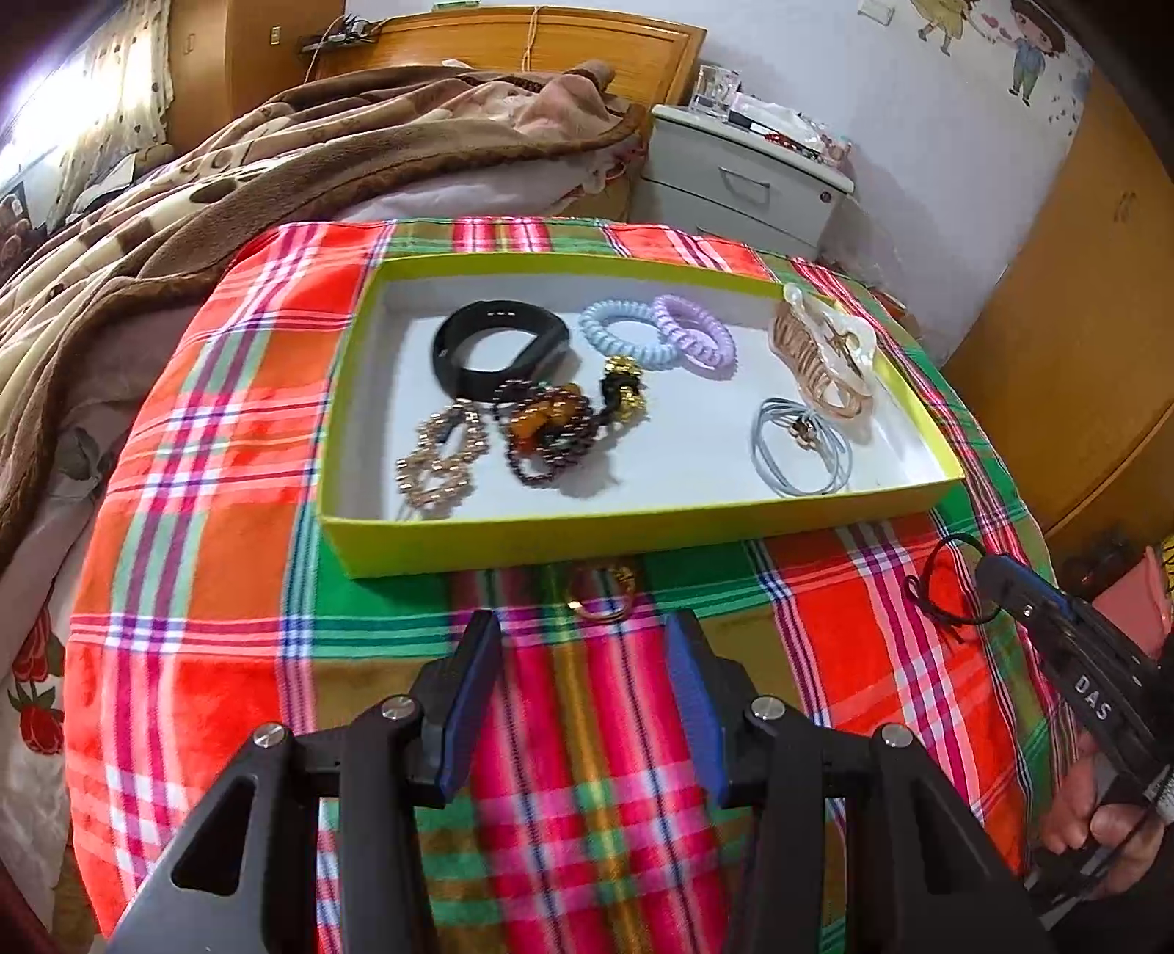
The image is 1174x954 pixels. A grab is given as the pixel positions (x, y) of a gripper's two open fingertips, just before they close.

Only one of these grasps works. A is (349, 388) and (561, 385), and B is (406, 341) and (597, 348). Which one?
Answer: B

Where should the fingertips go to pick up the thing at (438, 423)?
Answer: [[428, 402], [573, 334]]

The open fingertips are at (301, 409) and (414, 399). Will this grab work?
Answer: Yes

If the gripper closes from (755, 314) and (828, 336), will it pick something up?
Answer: No

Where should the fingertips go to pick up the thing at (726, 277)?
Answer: [[766, 366], [875, 424]]

